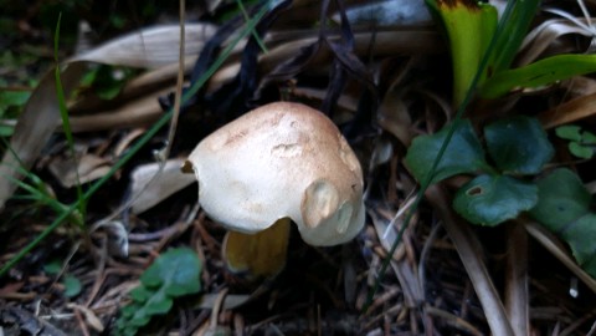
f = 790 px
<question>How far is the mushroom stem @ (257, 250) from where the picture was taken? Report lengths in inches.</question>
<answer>That's 13.7 inches.</answer>
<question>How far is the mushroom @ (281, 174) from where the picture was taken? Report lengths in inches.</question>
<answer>That's 11.8 inches.</answer>
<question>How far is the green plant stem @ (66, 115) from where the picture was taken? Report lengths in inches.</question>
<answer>That's 13.4 inches.</answer>
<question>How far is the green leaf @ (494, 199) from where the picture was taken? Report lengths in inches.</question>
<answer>That's 13.0 inches.</answer>
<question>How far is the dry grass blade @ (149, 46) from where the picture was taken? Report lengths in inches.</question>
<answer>That's 16.0 inches.</answer>
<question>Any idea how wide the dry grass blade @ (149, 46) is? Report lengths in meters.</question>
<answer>Looks like 0.020 meters.</answer>
